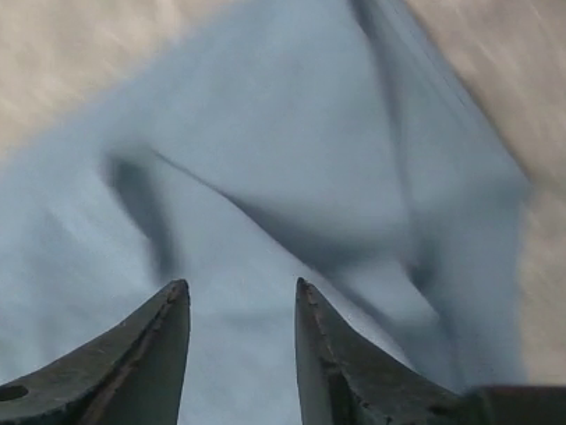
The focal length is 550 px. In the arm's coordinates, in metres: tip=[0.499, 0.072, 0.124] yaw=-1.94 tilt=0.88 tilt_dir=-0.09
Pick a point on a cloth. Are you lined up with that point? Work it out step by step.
Cloth: at (301, 140)
Where the gripper would land, going straight down: (328, 258)
Gap right in the picture ≈ -0.013 m
Gap up in the picture ≈ 0.056 m
Picture right, in the arm's axes = (cos(yaw), sin(yaw)) = (cos(-1.94), sin(-1.94)) = (-0.361, -0.933)
Picture up, in the arm's axes = (-sin(yaw), cos(yaw)) = (0.933, -0.361)
Move = gap right × picture right + gap up × picture up = -0.013 × (-0.361, -0.933) + 0.056 × (0.933, -0.361) = (0.057, -0.008) m
Target = tip + move = (0.499, 0.072) + (0.057, -0.008) = (0.556, 0.064) m
Distance to move = √(0.057² + (-0.008)²) = 0.058 m
Lined up (within 0.02 m)? 0.058 ≥ 0.02, so no
